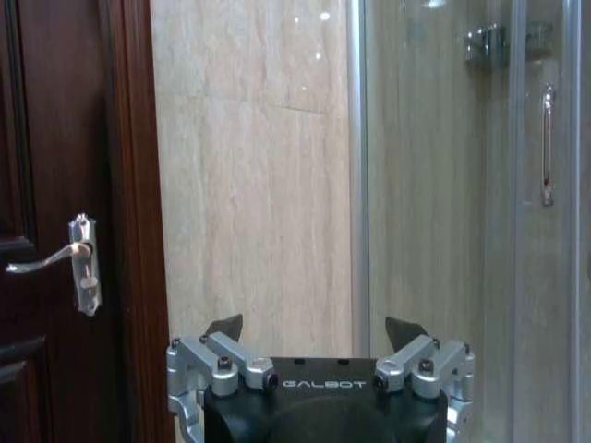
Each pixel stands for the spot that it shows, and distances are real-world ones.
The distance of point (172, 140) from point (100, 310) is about 11.5 in.
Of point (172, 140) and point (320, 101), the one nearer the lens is point (172, 140).
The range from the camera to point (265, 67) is 26.4 in.
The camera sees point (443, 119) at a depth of 26.2 in.
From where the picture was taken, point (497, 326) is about 23.2 in away.
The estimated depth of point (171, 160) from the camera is 22.3 in.
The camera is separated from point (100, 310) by 23.3 in.
